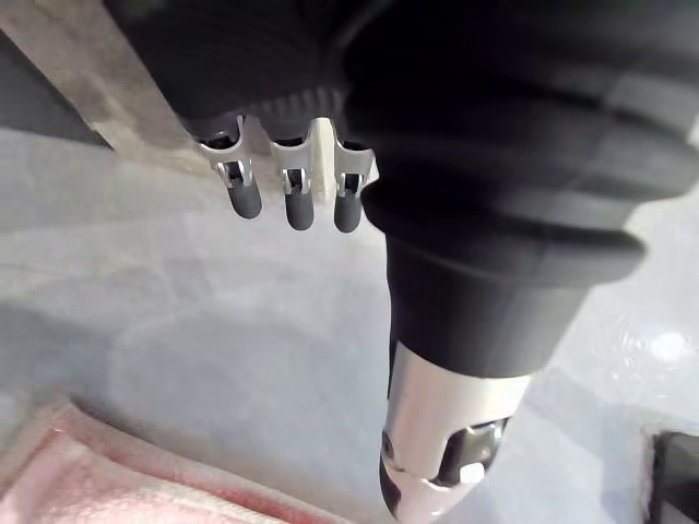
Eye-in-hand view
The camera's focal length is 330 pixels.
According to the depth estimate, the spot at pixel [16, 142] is 23 centimetres from the camera.
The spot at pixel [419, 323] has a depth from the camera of 6 centimetres.
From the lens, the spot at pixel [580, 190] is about 5 centimetres away.
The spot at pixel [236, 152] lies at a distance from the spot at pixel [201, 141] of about 2 centimetres.
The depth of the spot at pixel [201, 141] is 12 centimetres.
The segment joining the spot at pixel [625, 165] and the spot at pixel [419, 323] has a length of 4 centimetres.
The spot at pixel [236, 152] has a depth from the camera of 14 centimetres.
